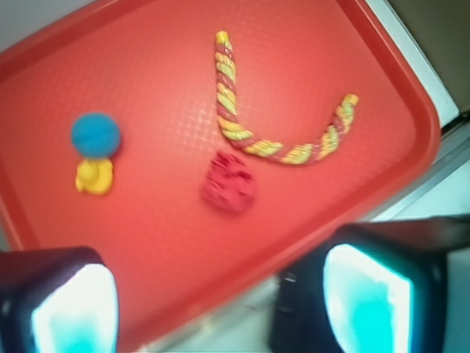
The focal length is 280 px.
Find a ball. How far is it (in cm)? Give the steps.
Position in the image: (94, 134)
Endpoints: (71, 135), (120, 135)
Size in the image = 120 - 71 = 49 px
Real size: about 3.8 cm
Distance = focal length * real size / size in the image = 280 * 3.8 / 49 = 21.7 cm
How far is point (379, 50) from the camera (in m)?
0.27
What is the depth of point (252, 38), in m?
0.27
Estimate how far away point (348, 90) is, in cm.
26.9
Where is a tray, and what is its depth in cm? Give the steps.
Position in the image: (130, 56)
Endpoints: (9, 239), (377, 21)
Size in the image = sqrt((377 - 9)^2 + (239 - 21)^2) = 428 px
Real size: about 39.2 cm
Distance = focal length * real size / size in the image = 280 * 39.2 / 428 = 25.6 cm
